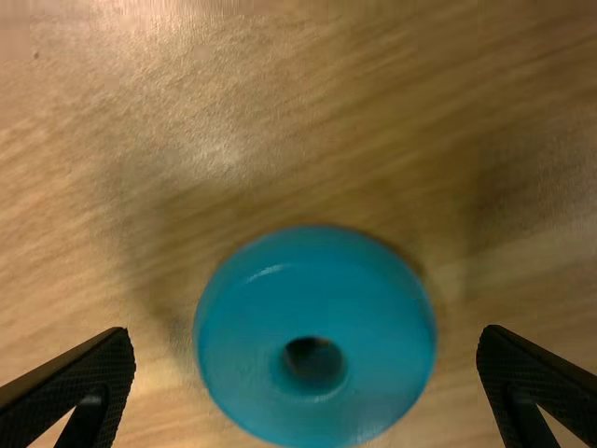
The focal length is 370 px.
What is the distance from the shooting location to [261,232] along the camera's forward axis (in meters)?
0.099

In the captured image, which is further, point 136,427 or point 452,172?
point 136,427

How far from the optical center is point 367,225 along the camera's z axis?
97mm

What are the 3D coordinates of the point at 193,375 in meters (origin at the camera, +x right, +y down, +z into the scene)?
(-0.034, 0.049, 0.115)

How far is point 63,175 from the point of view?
9.5cm

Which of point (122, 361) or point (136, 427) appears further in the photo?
point (136, 427)

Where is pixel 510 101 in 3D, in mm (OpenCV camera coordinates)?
(50, -29, 86)

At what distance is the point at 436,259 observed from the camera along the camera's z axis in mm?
100

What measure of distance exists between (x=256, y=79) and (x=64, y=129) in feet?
0.165

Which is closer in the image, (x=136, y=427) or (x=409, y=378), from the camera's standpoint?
(x=409, y=378)

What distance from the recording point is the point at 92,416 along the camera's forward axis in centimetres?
6.7

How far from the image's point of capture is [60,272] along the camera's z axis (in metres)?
0.104

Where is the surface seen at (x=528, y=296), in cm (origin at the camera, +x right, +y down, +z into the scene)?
(6.5, 2.1, 10.3)

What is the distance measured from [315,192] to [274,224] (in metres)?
0.014

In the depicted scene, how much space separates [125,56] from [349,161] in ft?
0.193

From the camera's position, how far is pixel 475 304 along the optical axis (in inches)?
4.11

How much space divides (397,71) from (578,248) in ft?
0.227

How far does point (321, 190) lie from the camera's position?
0.095 metres

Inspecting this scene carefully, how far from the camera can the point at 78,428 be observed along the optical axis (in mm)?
65

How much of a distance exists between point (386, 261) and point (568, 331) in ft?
0.219

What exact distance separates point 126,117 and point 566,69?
10.5cm
